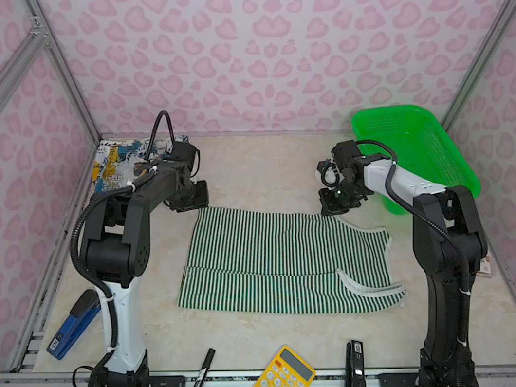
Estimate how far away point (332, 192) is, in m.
0.922
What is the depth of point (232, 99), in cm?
116.4
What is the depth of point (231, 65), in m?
1.071
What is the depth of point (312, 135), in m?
1.232
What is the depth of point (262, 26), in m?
0.981
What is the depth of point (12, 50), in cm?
85.9
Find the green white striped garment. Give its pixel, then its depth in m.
(303, 262), 0.934 m
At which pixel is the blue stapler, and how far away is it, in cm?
(75, 325), 80.4 cm
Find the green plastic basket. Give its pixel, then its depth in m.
(412, 132), 1.208 m
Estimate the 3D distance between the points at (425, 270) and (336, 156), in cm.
36.0
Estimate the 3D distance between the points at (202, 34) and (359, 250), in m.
0.716
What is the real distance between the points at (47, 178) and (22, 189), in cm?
10.6
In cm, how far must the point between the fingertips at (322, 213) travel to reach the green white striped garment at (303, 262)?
15.3
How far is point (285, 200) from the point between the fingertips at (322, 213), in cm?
11.3
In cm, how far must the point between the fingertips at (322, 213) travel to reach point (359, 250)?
13.8
